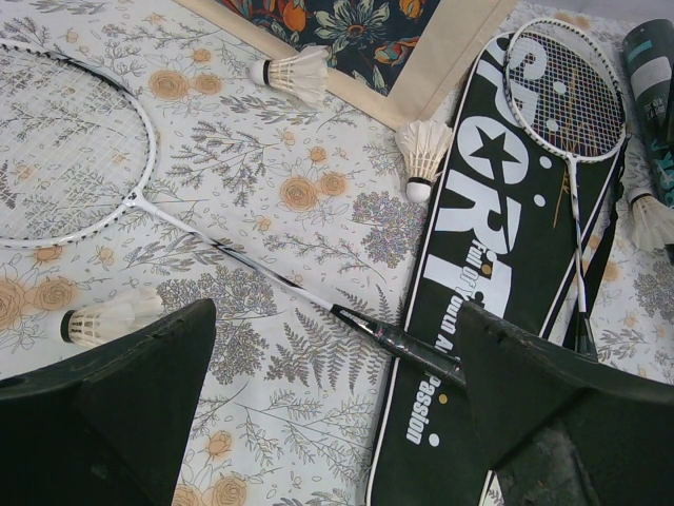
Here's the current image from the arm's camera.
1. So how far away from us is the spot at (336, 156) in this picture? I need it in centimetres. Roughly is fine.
46
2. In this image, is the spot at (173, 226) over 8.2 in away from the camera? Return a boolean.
True
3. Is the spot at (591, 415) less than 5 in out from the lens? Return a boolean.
True
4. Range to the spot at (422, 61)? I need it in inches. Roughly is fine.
17
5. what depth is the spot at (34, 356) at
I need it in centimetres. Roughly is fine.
32
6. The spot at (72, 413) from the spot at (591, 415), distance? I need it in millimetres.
89
